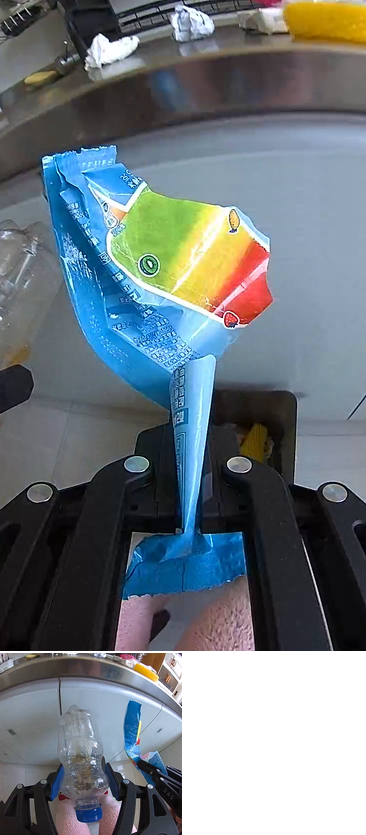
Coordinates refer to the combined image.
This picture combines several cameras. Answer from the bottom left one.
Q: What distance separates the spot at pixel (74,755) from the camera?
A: Roughly 9.1 cm from the viewpoint.
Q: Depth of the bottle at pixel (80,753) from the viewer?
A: It's about 9.1 cm away.
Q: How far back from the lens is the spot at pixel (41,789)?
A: Depth: 5.8 cm.
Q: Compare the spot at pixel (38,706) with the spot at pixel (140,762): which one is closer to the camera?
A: Looks like the spot at pixel (140,762).
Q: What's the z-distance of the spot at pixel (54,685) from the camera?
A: About 14.3 cm from the camera.
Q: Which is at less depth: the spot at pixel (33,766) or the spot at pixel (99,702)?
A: Looks like the spot at pixel (99,702).
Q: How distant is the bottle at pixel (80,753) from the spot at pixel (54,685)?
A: Around 16.3 cm.
